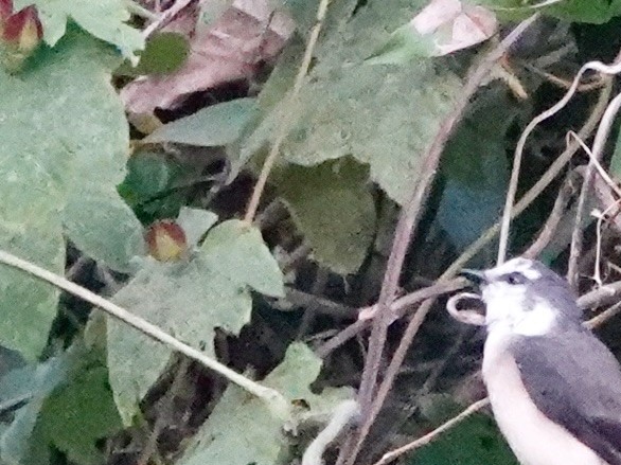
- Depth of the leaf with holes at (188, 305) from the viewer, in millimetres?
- 692 millimetres.
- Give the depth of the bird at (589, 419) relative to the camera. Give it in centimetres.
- 80.9 centimetres.
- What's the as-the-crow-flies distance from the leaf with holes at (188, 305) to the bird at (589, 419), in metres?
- 0.192 metres.
